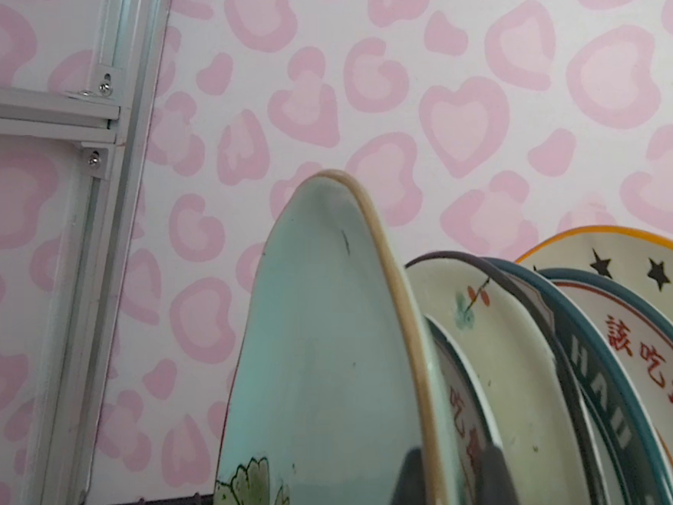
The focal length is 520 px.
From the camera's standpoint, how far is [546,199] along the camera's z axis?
37.2 centimetres

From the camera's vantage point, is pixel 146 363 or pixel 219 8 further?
pixel 146 363

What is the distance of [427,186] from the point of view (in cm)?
40.9

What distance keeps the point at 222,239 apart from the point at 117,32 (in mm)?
187

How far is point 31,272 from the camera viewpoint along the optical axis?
498 mm

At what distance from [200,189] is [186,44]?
122 mm

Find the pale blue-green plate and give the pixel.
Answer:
(324, 386)

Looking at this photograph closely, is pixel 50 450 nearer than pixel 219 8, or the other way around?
pixel 219 8

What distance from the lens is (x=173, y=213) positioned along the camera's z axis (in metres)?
0.509

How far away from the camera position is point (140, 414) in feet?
1.801

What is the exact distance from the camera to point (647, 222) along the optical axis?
0.343m

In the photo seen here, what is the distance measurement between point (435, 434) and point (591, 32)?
1.210 ft

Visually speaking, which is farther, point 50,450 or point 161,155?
point 50,450

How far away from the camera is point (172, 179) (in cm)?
50.6

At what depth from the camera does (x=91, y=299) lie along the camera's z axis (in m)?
0.514

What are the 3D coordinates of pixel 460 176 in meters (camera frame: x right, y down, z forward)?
(0.100, -0.057, 0.398)

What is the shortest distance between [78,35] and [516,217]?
0.383 m

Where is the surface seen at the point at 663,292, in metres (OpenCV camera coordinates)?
(0.131, 0.016, 0.188)
